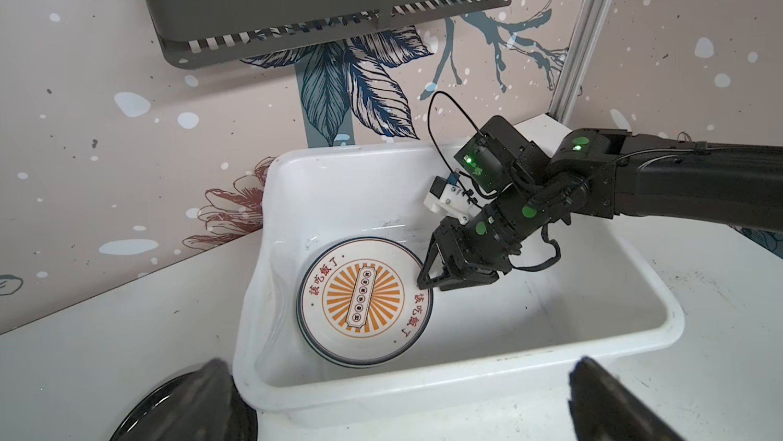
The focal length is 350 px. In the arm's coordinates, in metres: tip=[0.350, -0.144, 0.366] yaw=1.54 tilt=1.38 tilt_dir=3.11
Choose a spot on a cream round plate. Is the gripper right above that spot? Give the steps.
Cream round plate: at (364, 309)
Where the gripper would land: below the image
Gap right in the image ≈ -0.036 m
Gap up in the image ≈ 0.227 m
Image right, in the arm's axes = (cos(yaw), sin(yaw)) = (cos(1.54), sin(1.54)) = (0.031, 1.000)
Image up, in the arm's axes = (-sin(yaw), cos(yaw)) = (-1.000, 0.031)
Move = gap right × image right + gap up × image up = -0.036 × (0.031, 1.000) + 0.227 × (-1.000, 0.031) = (-0.228, -0.029) m
Target = tip + move = (0.350, -0.144) + (-0.228, -0.029) = (0.122, -0.173) m
Length of the move = √((-0.228)² + (-0.029)²) = 0.230 m
Lined up (within 0.02 m)? 0.230 ≥ 0.02, so no
